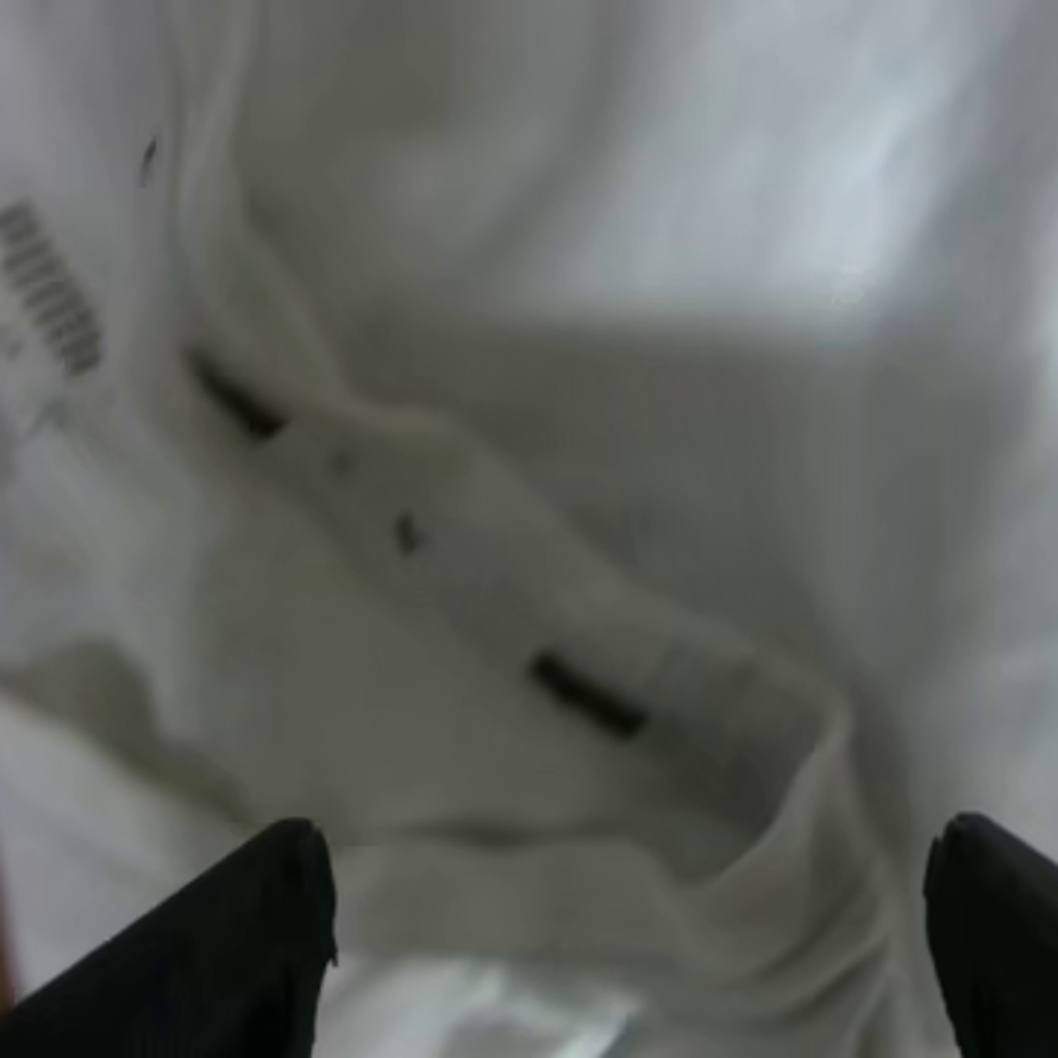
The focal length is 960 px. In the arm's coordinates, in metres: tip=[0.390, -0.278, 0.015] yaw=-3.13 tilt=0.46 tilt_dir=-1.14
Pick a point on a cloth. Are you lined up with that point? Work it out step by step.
Cloth: at (903, 371)
Going straight down, the gripper lands at: (654, 807)
Error right in the picture ≈ 0.028 m
Error up in the picture ≈ 0.052 m
Picture right, in the arm's axes = (cos(yaw), sin(yaw)) = (cos(-3.13), sin(-3.13)) = (-1.000, -0.012)
Picture up, in the arm's axes = (-sin(yaw), cos(yaw)) = (0.012, -1.000)
Move = error right × picture right + error up × picture up = 0.028 × (-1.000, -0.012) + 0.052 × (0.012, -1.000) = (-0.027, -0.052) m
Goal = tip + move = (0.390, -0.278) + (-0.027, -0.052) = (0.363, -0.330) m
Distance to move = √((-0.027)² + (-0.052)²) = 0.059 m
Lined up (within 0.02 m)? 0.059 ≥ 0.02, so no
